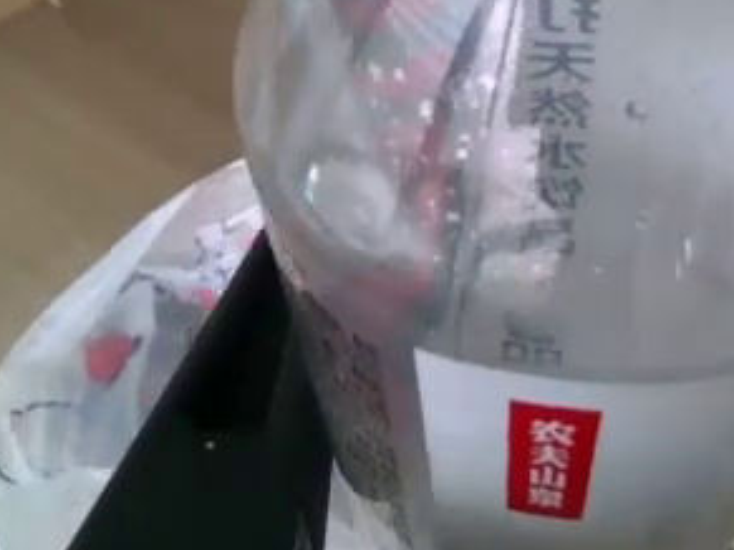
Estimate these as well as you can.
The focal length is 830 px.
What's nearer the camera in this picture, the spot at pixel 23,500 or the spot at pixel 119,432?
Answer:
spot at pixel 23,500
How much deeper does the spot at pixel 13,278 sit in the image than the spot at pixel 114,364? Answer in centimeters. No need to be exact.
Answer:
9
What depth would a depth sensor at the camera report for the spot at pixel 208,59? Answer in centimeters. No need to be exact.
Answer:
62
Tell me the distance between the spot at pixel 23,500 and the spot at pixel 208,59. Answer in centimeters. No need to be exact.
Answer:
37
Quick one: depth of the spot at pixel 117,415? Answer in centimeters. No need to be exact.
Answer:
40
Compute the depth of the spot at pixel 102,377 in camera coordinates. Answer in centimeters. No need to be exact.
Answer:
40
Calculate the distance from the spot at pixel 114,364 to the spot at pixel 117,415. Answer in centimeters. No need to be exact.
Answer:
2
